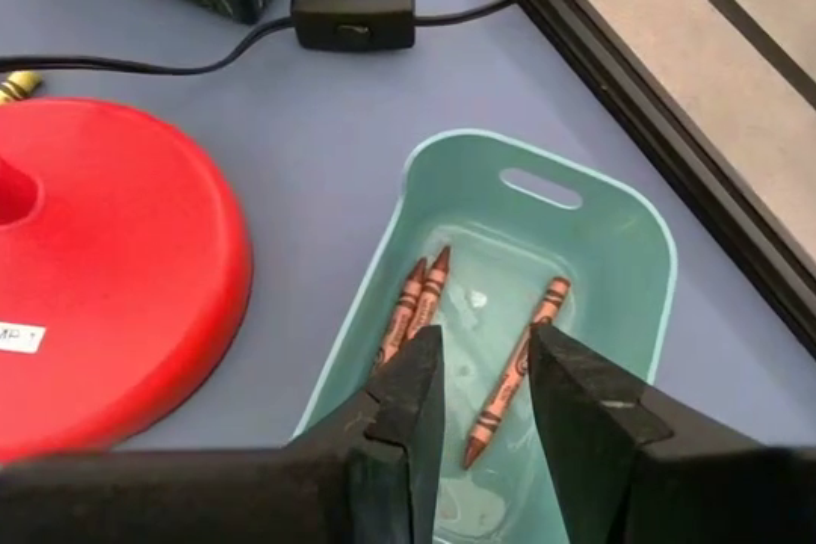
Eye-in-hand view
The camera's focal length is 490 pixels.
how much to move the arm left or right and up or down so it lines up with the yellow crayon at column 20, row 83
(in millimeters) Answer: left by 206 millimetres and up by 58 millimetres
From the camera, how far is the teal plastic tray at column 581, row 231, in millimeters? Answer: 207 millimetres
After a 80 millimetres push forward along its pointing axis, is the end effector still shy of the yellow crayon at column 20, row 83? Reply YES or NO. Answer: YES
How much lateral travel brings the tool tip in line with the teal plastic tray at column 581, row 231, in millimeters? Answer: right by 49 millimetres
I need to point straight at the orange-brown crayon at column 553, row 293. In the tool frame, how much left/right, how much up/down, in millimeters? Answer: right by 40 millimetres and down by 30 millimetres
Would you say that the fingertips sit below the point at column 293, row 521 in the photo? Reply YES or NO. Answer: NO
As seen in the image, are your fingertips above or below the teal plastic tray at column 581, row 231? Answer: below
